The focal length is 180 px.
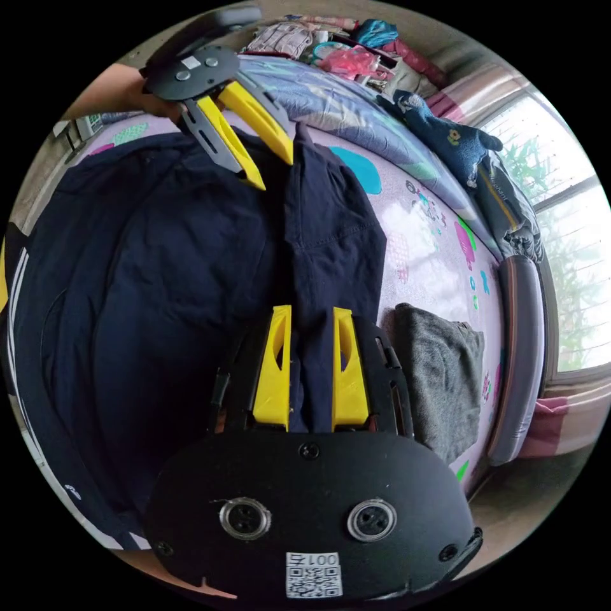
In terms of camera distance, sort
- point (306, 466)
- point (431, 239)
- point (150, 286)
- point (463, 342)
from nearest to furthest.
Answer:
1. point (306, 466)
2. point (150, 286)
3. point (463, 342)
4. point (431, 239)

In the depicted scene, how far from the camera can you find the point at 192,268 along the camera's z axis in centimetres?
18.3

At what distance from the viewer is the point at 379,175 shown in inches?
13.74

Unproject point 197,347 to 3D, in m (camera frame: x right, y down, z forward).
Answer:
(-0.124, 0.040, 0.176)

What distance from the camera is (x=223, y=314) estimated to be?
0.19 metres

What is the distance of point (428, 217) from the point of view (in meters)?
0.39

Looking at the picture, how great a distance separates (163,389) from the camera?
0.15 meters

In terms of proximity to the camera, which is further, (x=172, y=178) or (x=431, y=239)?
(x=431, y=239)

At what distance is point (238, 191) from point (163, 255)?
129mm

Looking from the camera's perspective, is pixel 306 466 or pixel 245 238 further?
pixel 245 238

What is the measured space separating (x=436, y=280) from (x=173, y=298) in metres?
0.49

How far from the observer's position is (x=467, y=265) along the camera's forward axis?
0.44m

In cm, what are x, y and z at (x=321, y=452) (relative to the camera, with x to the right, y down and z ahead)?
(0.4, 4.2, 4.4)

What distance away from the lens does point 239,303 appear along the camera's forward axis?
19.6cm

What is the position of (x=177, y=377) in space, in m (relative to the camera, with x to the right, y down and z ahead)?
(-0.147, 0.073, 0.162)

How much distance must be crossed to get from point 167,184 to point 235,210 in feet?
0.43

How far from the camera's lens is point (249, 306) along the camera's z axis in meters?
0.20

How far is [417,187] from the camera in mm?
405

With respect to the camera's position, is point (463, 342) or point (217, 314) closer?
point (217, 314)

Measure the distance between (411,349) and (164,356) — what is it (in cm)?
32.4

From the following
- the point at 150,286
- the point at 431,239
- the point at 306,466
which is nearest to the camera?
the point at 306,466

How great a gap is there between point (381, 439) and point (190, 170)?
0.36 metres

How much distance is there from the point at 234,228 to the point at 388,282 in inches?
10.21
